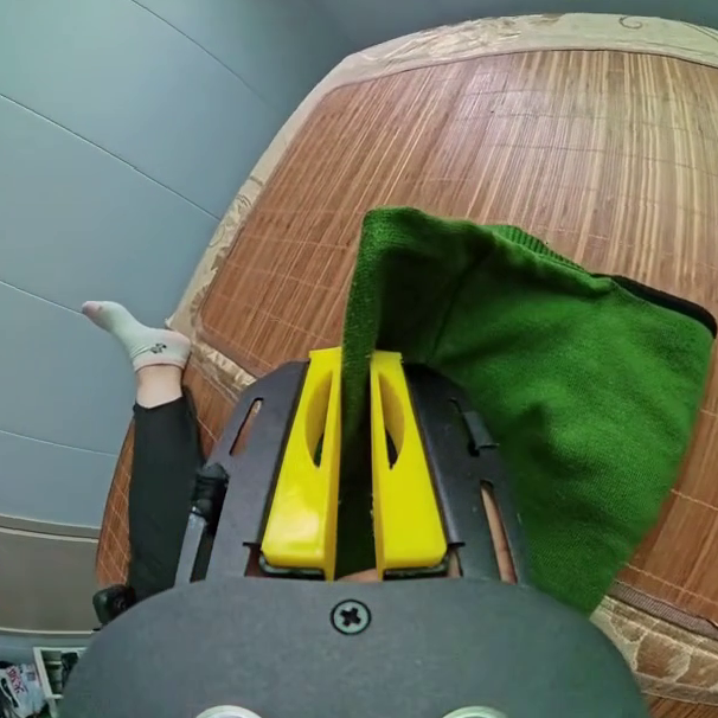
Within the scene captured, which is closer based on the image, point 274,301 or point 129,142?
point 274,301

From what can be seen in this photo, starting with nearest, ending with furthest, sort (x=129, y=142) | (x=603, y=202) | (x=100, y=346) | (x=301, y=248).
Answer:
1. (x=603, y=202)
2. (x=301, y=248)
3. (x=129, y=142)
4. (x=100, y=346)

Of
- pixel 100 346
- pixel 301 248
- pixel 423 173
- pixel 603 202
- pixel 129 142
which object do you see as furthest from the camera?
pixel 100 346

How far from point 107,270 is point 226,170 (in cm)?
54.5

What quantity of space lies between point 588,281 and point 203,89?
1.27 m

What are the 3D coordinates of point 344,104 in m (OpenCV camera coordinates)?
(-0.025, -0.481, 0.522)

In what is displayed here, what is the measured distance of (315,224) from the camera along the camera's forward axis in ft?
1.51

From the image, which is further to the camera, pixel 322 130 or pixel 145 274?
pixel 145 274

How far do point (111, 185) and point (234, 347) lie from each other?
0.83 m

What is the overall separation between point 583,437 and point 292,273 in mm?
405

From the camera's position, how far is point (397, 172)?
400 millimetres

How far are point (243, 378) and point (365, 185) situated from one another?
1.061 feet

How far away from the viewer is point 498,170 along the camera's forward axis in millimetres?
317

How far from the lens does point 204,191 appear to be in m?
1.00

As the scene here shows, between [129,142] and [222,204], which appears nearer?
[129,142]

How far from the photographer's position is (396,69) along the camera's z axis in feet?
1.57

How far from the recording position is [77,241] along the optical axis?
0.76m

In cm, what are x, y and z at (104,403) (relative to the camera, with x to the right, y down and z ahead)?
(-93.8, 16.0, 100.1)

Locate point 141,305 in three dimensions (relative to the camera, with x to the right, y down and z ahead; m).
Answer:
(-0.754, -0.191, 0.996)

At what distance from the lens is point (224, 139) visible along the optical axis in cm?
97.2

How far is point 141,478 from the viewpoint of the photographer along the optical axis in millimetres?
414

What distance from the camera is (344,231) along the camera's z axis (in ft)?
1.39

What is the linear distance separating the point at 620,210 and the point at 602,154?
76 millimetres
